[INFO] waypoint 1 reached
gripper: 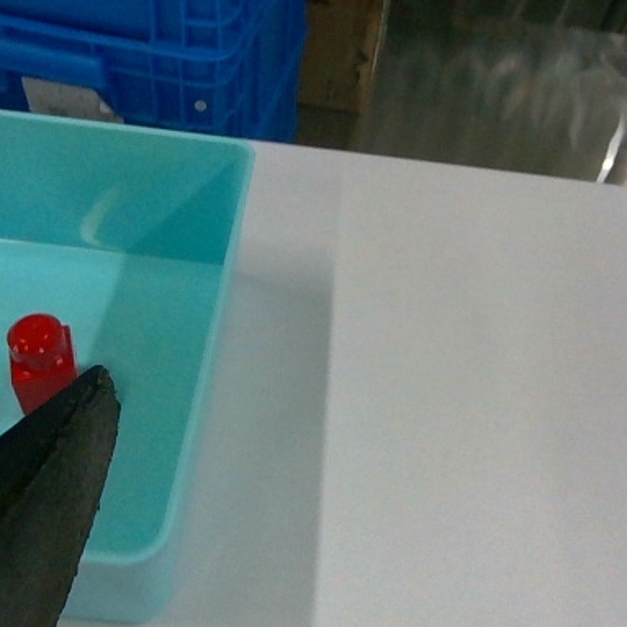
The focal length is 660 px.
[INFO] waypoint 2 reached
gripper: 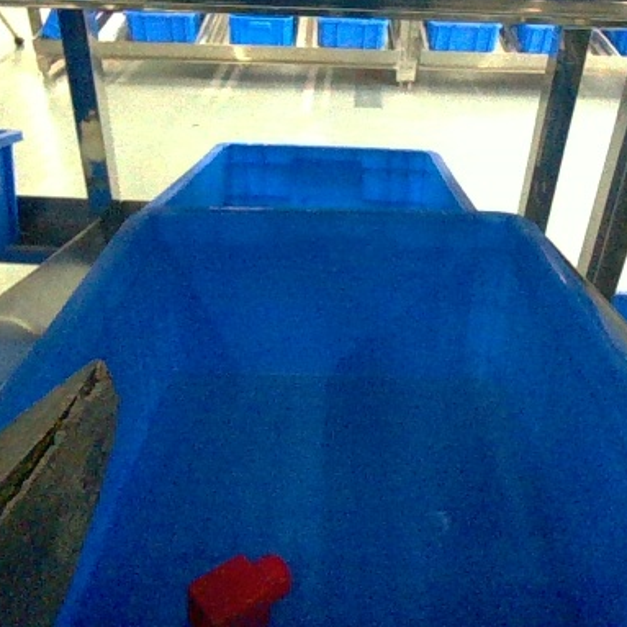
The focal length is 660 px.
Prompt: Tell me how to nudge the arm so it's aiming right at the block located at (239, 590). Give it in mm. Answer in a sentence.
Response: Lining up the fingers on the block located at (239, 590) means moving them 56 millimetres to the left and 286 millimetres down.

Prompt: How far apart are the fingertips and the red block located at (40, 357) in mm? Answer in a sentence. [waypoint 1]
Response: The distance from the fingertips to the red block located at (40, 357) is 269 millimetres.

